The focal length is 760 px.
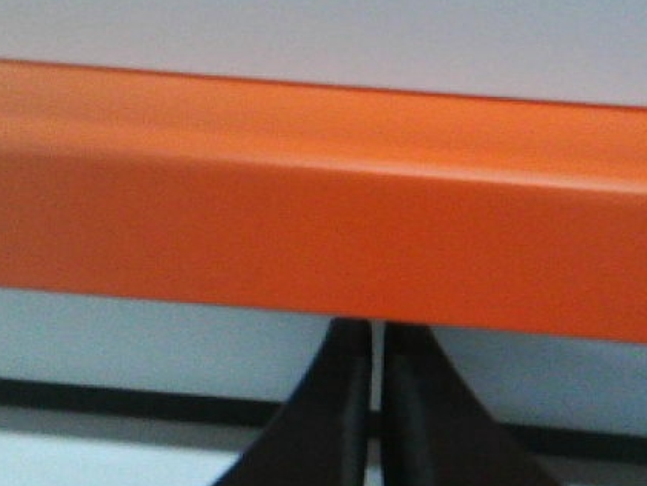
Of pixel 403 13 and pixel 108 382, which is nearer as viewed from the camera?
pixel 403 13

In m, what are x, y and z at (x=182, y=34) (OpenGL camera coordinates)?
(-0.019, 0.028, -0.103)

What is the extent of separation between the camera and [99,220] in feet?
0.31

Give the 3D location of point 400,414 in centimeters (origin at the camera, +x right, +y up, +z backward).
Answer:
(1.0, -2.2, -9.9)

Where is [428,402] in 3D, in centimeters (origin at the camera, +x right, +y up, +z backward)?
(1.3, -1.9, -9.2)

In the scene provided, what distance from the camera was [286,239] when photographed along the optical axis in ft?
0.30

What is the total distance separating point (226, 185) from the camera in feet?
0.30

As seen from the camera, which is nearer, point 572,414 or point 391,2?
point 391,2

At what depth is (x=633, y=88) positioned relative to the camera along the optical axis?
96 mm

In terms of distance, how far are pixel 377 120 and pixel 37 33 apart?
0.05 metres

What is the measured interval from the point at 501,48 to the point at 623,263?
0.03m

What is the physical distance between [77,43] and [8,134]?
0.063ft

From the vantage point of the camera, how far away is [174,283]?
99 mm

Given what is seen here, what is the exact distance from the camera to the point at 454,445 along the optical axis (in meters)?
0.08

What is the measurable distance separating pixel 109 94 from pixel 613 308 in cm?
6.9

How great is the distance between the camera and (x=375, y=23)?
9.6 centimetres

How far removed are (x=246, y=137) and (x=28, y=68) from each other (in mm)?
37

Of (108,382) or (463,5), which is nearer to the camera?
(463,5)

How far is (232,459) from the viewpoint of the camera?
15.2 cm

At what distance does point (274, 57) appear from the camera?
10.2 cm

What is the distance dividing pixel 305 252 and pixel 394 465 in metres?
0.03
